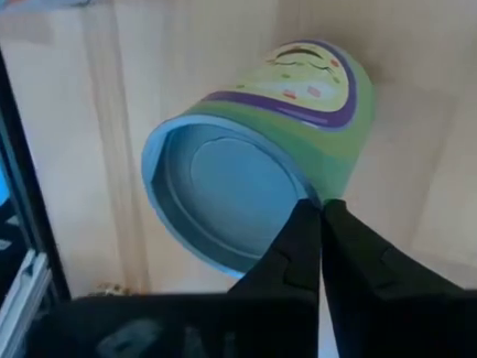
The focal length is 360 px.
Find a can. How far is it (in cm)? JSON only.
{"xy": [290, 120], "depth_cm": 10.8}
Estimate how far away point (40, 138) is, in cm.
26.0
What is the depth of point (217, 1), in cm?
18.1
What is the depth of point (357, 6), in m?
0.164
